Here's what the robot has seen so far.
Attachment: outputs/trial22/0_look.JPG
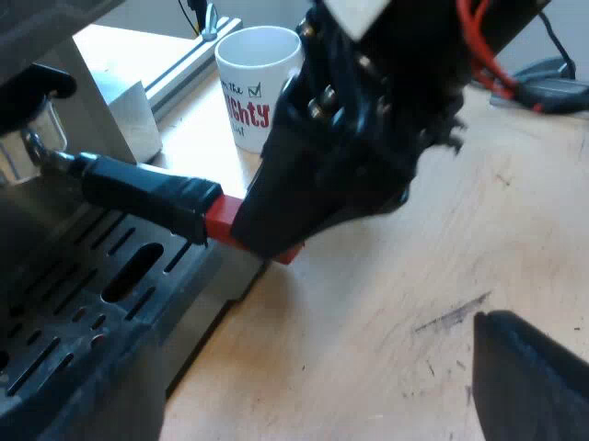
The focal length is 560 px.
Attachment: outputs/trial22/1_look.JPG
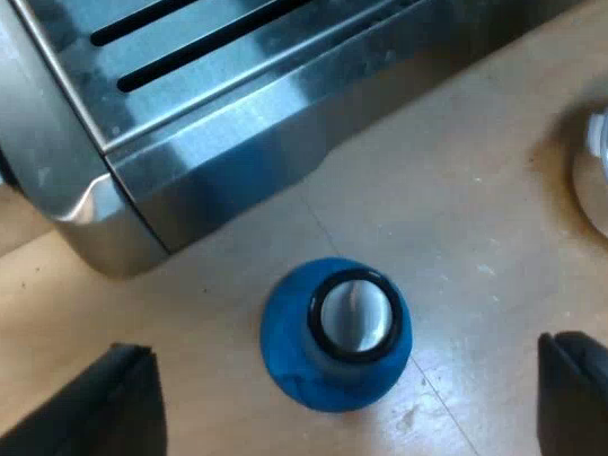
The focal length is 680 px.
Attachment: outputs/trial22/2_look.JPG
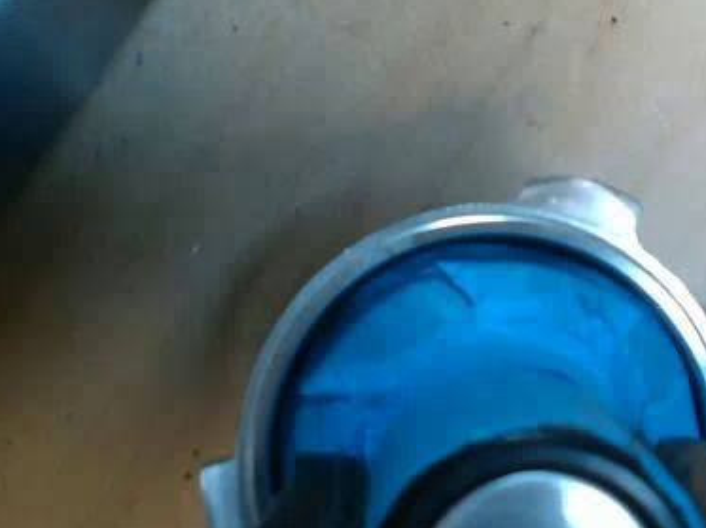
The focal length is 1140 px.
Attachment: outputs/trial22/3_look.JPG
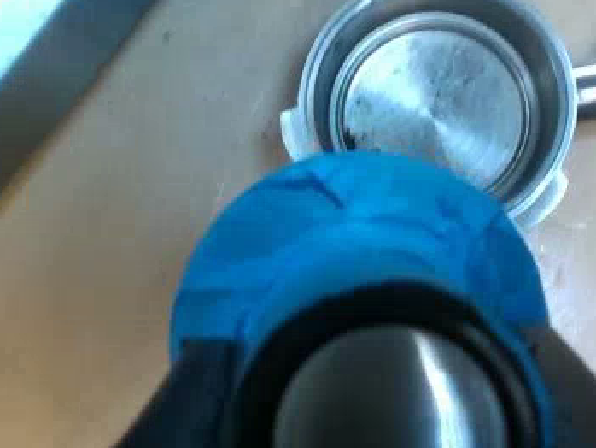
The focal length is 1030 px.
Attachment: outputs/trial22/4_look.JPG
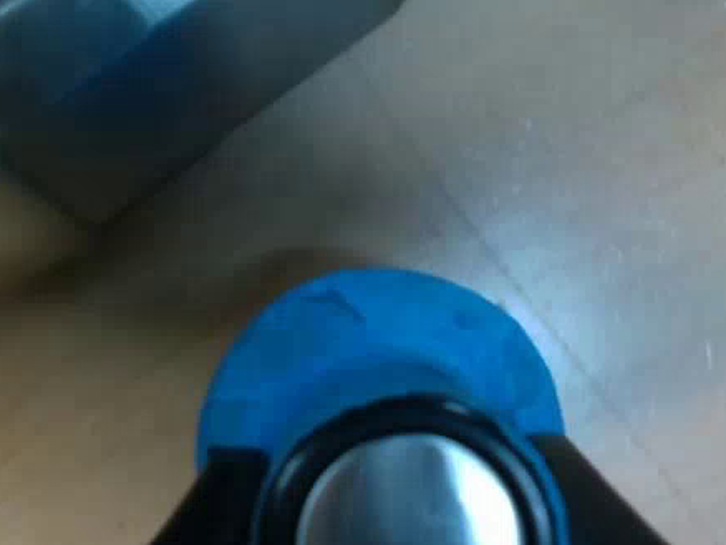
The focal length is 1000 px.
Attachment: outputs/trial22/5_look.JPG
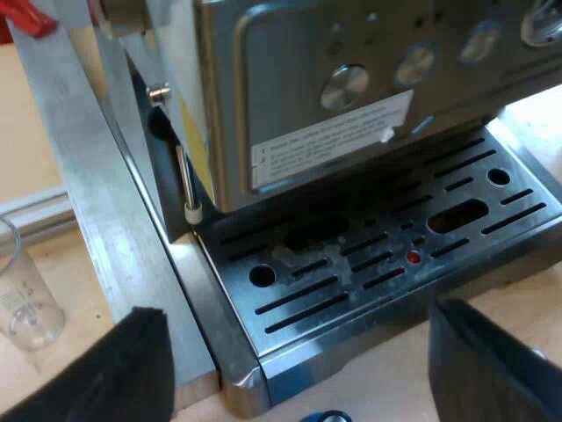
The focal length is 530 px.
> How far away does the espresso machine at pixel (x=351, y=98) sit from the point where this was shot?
191 millimetres
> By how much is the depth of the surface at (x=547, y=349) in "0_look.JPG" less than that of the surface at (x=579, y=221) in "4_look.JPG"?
79 millimetres
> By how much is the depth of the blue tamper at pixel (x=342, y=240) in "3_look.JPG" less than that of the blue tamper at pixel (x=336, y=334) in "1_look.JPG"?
46 millimetres
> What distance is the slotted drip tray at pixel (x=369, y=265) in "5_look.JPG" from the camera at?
399 millimetres
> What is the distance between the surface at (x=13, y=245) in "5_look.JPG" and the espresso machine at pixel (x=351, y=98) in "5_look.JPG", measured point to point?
258 millimetres
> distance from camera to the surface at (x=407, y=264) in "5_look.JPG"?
401 millimetres
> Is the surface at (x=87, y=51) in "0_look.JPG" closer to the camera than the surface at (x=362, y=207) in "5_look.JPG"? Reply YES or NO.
NO
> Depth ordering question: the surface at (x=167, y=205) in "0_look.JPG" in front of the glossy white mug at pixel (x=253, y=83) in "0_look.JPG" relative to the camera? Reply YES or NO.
YES
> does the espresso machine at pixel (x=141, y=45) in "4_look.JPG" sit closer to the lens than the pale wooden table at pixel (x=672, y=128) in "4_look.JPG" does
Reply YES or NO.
YES
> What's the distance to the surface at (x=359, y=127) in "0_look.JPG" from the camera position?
147 millimetres
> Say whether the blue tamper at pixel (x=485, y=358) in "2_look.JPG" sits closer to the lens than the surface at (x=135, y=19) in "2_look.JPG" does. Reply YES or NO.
YES
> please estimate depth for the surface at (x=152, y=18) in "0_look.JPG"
1354 millimetres
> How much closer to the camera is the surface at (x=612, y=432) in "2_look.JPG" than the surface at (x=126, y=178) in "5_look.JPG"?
358 millimetres
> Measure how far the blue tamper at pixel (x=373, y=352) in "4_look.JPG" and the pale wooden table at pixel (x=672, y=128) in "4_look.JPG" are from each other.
84 millimetres
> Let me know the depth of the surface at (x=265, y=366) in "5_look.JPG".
351 millimetres
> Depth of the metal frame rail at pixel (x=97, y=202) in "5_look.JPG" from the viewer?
425 millimetres
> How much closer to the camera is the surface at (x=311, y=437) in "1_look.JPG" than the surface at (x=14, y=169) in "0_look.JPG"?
59 millimetres
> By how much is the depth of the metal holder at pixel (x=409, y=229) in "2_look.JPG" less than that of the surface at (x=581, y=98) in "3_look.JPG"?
117 millimetres
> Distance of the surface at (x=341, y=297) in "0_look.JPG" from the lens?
421 millimetres
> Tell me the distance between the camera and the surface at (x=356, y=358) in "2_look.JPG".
119 millimetres
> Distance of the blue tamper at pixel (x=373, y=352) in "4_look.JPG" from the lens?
123 millimetres
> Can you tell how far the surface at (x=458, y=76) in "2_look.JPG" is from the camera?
167 millimetres
